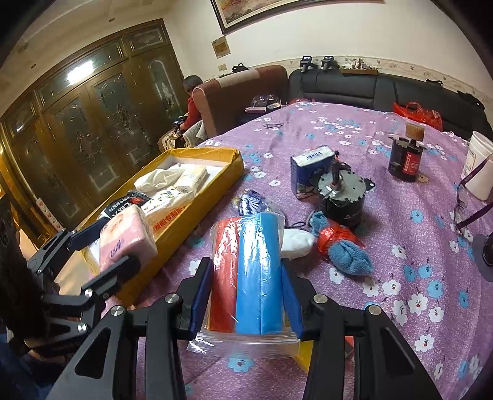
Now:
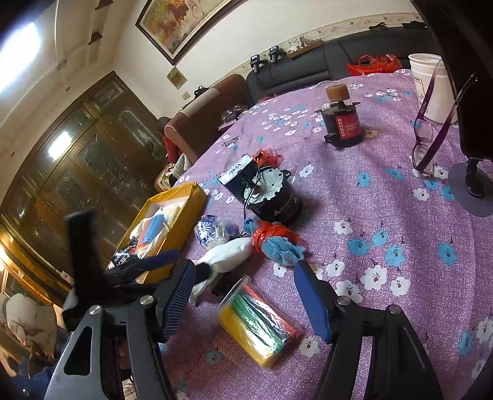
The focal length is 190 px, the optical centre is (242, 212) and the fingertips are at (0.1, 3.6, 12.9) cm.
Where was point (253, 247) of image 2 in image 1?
[315, 244]
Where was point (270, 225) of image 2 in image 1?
[340, 227]
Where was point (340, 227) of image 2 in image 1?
[398, 251]
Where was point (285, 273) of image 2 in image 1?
[342, 281]
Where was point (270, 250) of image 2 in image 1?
[341, 254]
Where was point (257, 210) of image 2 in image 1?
[326, 207]
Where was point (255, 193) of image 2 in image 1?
[335, 189]
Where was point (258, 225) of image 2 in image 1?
[330, 223]
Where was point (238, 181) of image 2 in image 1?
[313, 168]
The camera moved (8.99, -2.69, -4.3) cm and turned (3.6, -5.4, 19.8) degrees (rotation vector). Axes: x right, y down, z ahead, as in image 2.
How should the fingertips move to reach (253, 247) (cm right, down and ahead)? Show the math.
Same point in image 1: (315, 244)
Lens distortion: small
Corrected for the turn = (315, 244) rotated by (-3.6, 5.4, -19.8) degrees = (346, 227)
Parallax in x = 346 - 253 = 93 px
Pixels from centre = 346 - 242 = 104 px
Depth = (focal length * move right - pixels from centre * move ahead) / parallax = (190 * 8.99 - 104 * (-4.3)) / 93 = (1708.1 - (-447.2)) / 93 = 2155.3 / 93 = 23.2 cm
Right of the camera = (x - centre x) * depth / focal length = (253 - 242) * 23.2 / 190 = 1.3 cm
Down from the camera = (y - centre y) * depth / focal length = (247 - 212) * 23.2 / 190 = 4.3 cm
From the fingertips = (right, down, depth) - fingertips = (1.3, 4.3, 23.2) - (0.1, 3.6, 12.9) = (1.2, 0.7, 10.3) cm
Would the fingertips close on that exact spot? no
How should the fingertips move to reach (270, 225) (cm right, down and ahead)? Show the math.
Same point in image 1: (340, 227)
Lens distortion: too large to triangulate
Depth ≈ 21.4 cm
Right of the camera = (x - centre x) * depth / focal length = (270 - 242) * 21.4 / 190 = 3.2 cm
Down from the camera = (y - centre y) * depth / focal length = (225 - 212) * 21.4 / 190 = 1.5 cm
From the fingertips = (right, down, depth) - fingertips = (3.2, 1.5, 21.4) - (0.1, 3.6, 12.9) = (3.1, -2.1, 8.5) cm
Would the fingertips close on that exact spot? no
